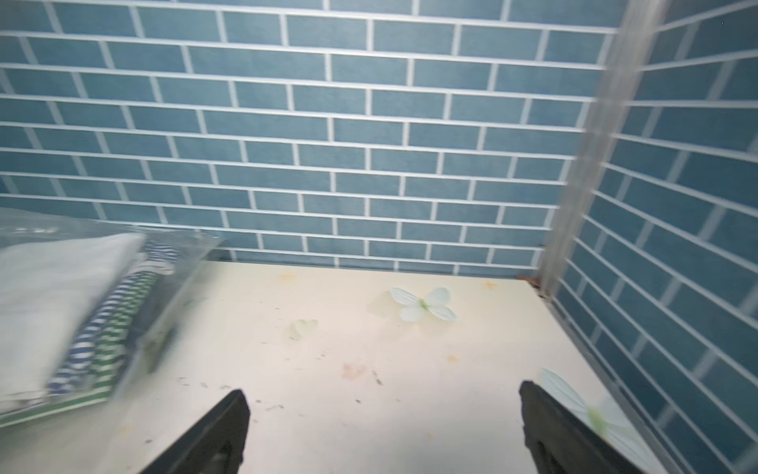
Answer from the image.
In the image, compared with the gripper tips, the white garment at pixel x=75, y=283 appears higher.
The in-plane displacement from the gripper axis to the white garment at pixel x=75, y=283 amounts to 369mm to the left and 96mm down.
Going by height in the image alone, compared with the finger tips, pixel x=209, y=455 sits lower.
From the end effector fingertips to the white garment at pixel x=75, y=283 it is 430mm.
